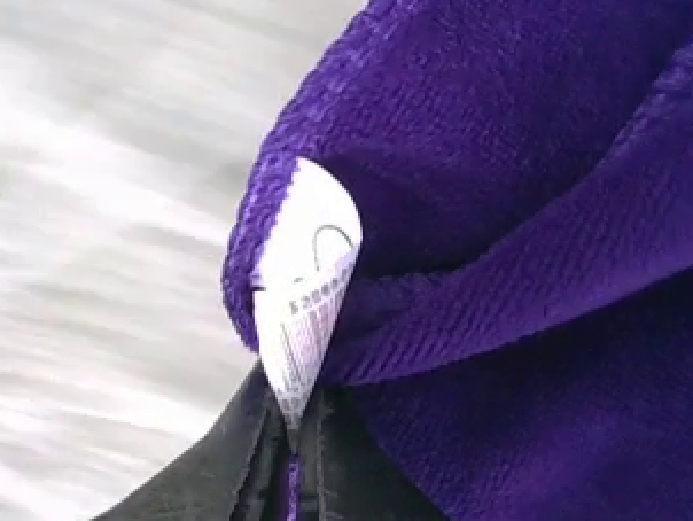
The point at [60, 143] — depth? -> 185 mm.
What is the depth value of the point at [662, 407]? -> 165 mm.
Give the depth of the point at [519, 322] relative to the camera. -> 137 mm.
Depth estimate for the point at [274, 315], please. -> 125 mm.
How far is the point at [223, 485] from me, looking through this camera? -> 91 mm.
Give me the depth of the point at [632, 180]. -> 137 mm.
Depth of the point at [196, 187] from the viewer? -> 185 mm.
